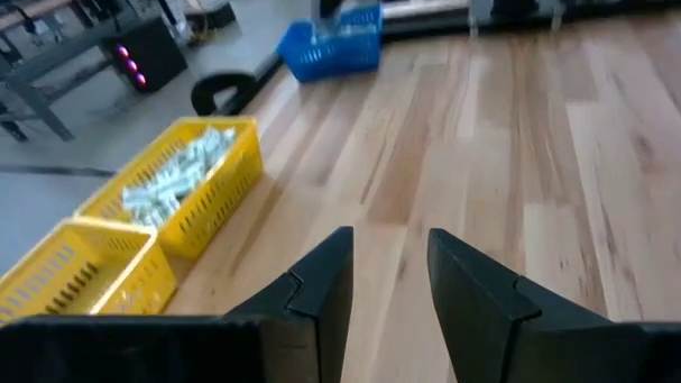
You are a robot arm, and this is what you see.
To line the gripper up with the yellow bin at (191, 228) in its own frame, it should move 157 mm left and 84 mm down.
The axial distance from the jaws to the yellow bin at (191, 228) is 182 mm.
